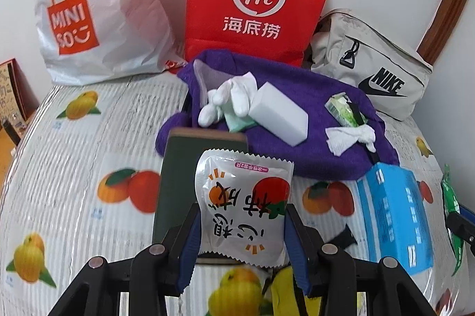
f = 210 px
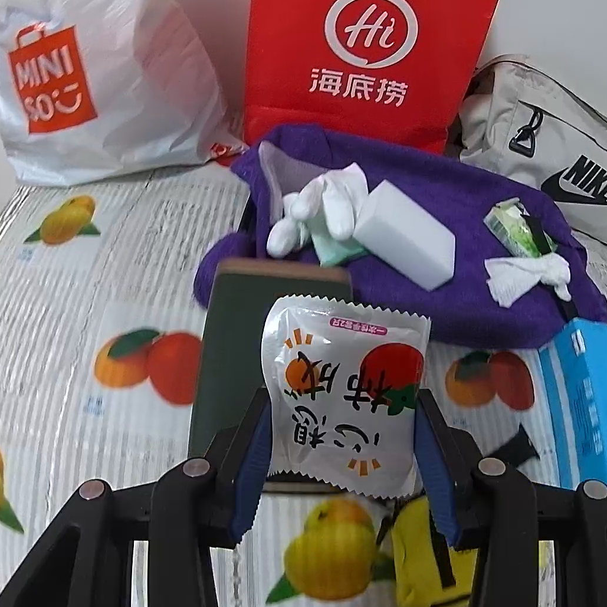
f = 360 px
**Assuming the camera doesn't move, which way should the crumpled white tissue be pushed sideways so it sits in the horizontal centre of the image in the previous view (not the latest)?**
left

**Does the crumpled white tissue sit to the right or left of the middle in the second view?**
right

